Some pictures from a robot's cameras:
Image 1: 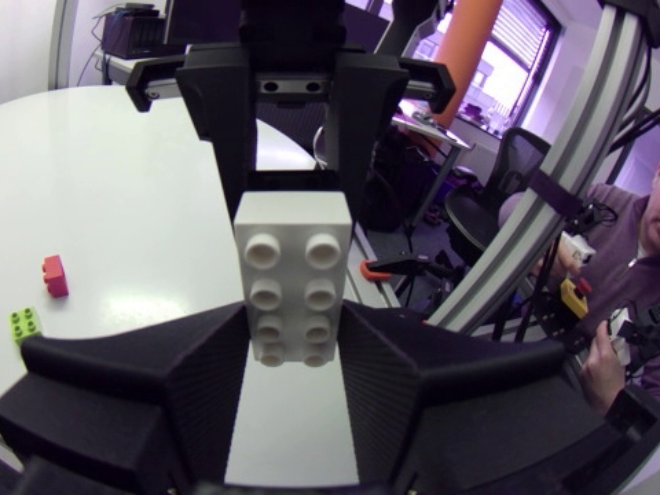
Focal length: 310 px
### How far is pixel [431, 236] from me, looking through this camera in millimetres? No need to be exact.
~2177 mm

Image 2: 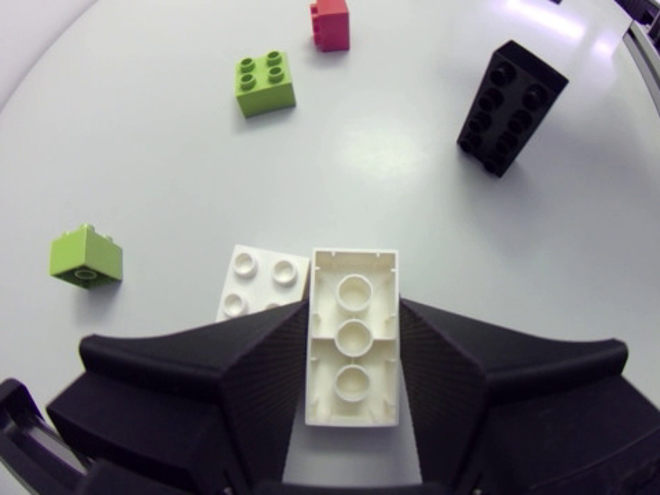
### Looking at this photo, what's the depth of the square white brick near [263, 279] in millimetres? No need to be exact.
~116 mm

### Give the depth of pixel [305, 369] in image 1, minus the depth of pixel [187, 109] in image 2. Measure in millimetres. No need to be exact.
131 mm

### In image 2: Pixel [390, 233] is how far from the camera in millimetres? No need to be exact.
~138 mm

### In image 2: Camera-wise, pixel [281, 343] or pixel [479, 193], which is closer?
pixel [281, 343]

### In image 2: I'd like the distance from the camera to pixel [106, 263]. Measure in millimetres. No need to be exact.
~128 mm

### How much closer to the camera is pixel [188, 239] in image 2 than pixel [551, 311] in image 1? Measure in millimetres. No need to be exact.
330 mm

